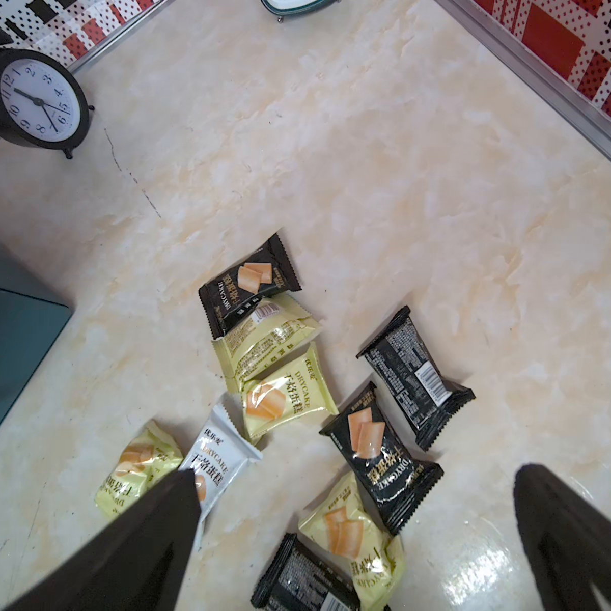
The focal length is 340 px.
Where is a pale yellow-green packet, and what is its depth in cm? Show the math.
Location: (279, 325)
Endpoints: (222, 367), (302, 308)
Apparent span = sqrt((302 - 222)^2 + (367 - 308)^2) = 99 px
Physical span: about 7.8 cm
Depth = focal length * physical span / apparent span = 340 * 7.8 / 99 = 26.8 cm
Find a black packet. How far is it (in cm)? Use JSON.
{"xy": [428, 397], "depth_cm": 24.1}
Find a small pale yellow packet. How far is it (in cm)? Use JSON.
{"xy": [150, 459], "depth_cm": 26.8}
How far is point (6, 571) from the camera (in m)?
0.296
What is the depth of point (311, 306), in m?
0.299
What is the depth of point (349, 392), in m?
0.275
